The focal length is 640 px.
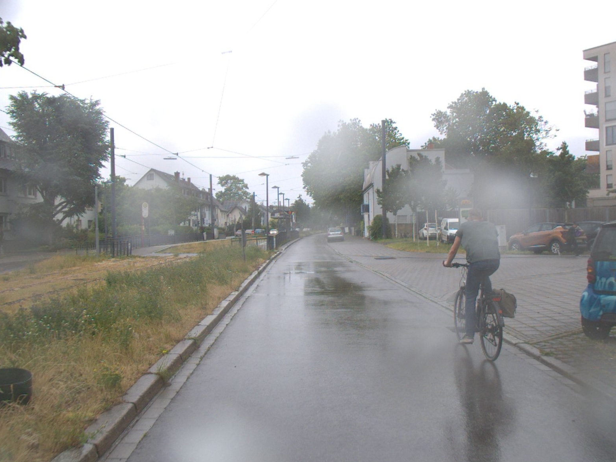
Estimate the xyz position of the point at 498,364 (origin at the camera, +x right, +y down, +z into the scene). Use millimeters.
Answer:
(2099, 1403, 7016)

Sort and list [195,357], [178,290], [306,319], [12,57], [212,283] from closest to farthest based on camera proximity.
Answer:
1. [12,57]
2. [195,357]
3. [306,319]
4. [178,290]
5. [212,283]

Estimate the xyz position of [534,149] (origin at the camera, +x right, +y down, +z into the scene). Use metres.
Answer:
(22.90, -7.88, 64.33)

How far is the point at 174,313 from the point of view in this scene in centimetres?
934

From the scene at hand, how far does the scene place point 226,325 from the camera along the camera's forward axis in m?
10.1

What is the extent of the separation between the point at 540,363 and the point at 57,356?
497 centimetres

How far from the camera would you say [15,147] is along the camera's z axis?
5001 centimetres

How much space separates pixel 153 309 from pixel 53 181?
148 ft

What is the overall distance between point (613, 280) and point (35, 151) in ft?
164

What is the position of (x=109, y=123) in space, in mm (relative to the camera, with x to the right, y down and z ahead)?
(-16993, -8815, 54791)

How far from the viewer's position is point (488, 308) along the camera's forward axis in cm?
742

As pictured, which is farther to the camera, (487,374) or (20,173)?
(20,173)

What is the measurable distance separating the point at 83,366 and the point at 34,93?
170 ft

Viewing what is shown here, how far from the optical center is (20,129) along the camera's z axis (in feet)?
166

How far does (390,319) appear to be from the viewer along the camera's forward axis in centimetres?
1067

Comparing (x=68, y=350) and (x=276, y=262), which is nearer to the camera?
(x=68, y=350)

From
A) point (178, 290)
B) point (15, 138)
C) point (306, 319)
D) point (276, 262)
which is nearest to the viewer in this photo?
point (306, 319)

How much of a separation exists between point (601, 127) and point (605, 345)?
262ft

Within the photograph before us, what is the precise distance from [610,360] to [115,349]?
5451 mm

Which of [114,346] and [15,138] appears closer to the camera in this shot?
[114,346]

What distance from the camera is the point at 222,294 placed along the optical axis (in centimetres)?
1332

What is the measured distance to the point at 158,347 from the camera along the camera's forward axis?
7.50 m

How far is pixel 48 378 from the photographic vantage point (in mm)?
5449
